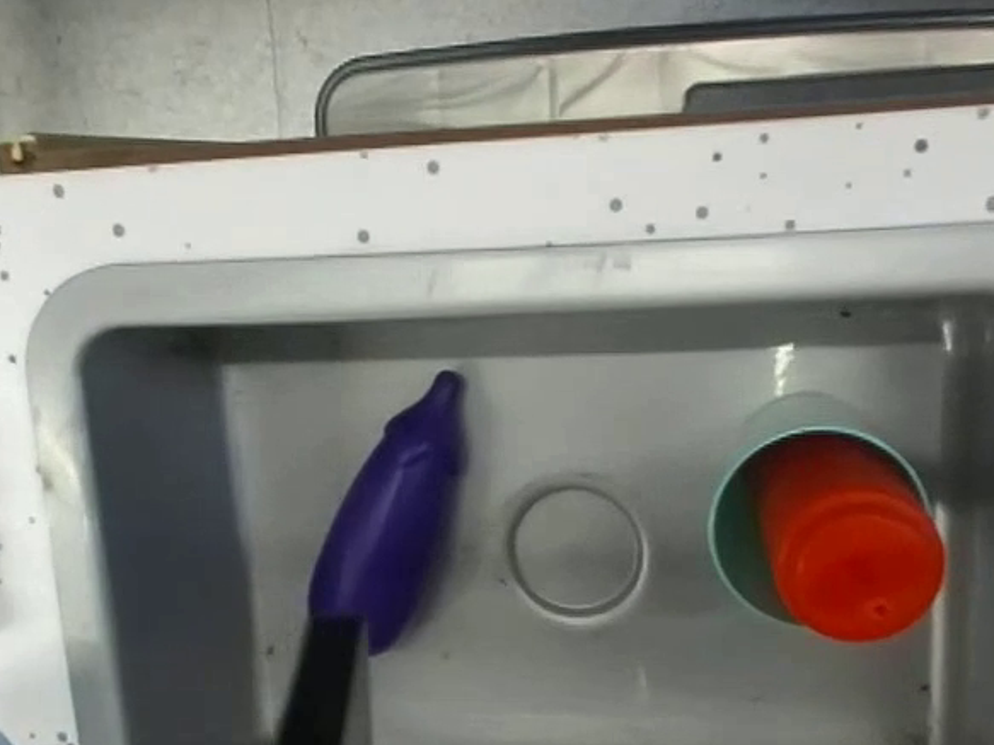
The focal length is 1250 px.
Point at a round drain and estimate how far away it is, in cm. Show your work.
Location: (577, 549)
Endpoints: (507, 550), (645, 550)
Span in the image = 645 − 507 = 138 px
Real span ≈ 4.1 cm
Distance from the camera = focal length × real span ÷ span in the image = 1250 × 4.1 ÷ 138 = 37.1 cm
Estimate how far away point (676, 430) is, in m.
0.353
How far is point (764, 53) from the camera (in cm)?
37.8
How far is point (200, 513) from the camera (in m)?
0.375
